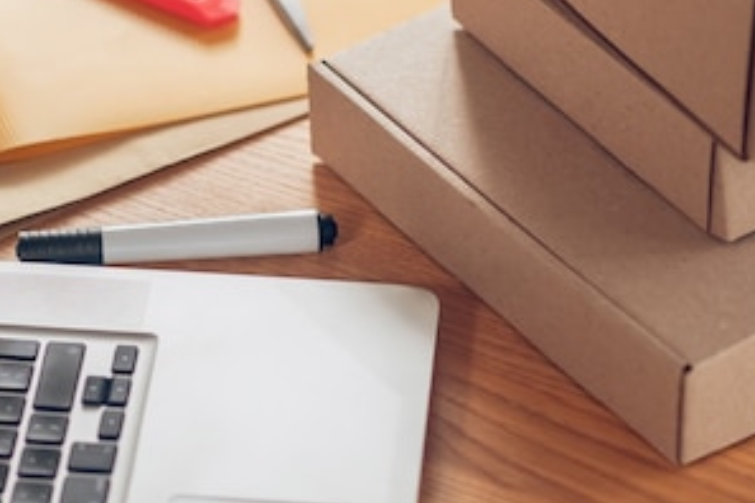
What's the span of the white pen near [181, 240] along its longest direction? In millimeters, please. About 137 millimeters, I think.
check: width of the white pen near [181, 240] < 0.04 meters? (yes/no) yes
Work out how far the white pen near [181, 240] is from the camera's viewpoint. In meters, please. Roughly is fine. The depth is 1.34 meters.
